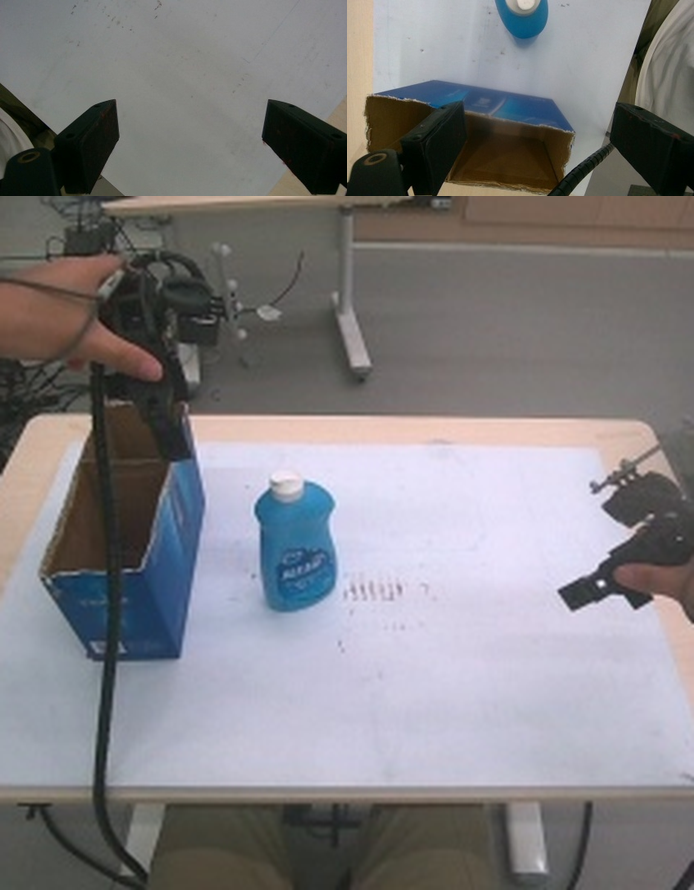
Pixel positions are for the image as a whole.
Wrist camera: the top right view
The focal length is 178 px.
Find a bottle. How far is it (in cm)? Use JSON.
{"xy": [523, 16], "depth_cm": 16.5}
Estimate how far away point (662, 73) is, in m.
0.426
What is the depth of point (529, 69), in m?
0.365
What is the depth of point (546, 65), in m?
0.364
